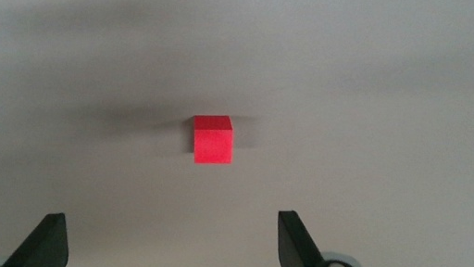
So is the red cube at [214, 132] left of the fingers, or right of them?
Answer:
Right.
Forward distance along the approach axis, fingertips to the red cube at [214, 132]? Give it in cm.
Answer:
16.7 cm.
